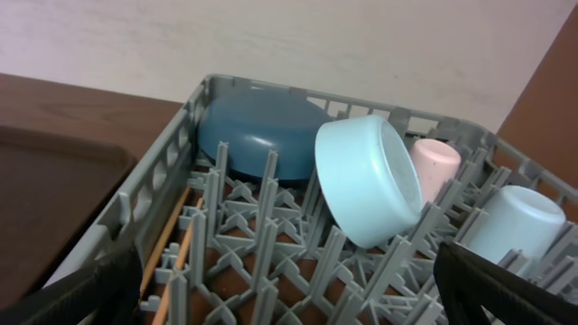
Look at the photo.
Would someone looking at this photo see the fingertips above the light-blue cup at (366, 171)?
Nope
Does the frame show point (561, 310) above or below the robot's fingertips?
Below
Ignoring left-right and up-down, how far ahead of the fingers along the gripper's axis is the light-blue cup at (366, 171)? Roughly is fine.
12 centimeters
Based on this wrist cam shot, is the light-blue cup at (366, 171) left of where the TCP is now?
Nope
